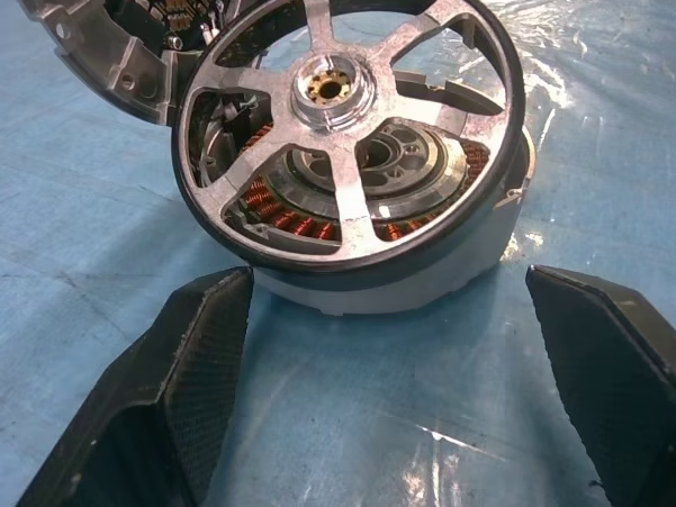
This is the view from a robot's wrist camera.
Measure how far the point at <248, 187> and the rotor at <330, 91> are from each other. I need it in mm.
30 millimeters
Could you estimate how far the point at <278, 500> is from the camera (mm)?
92 millimeters
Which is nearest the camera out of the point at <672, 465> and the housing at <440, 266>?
The point at <672, 465>
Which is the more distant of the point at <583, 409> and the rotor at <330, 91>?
The rotor at <330, 91>
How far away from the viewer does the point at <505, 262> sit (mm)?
138 millimeters
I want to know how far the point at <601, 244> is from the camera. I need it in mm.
144 millimeters
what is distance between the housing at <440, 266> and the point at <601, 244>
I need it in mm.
73 millimeters
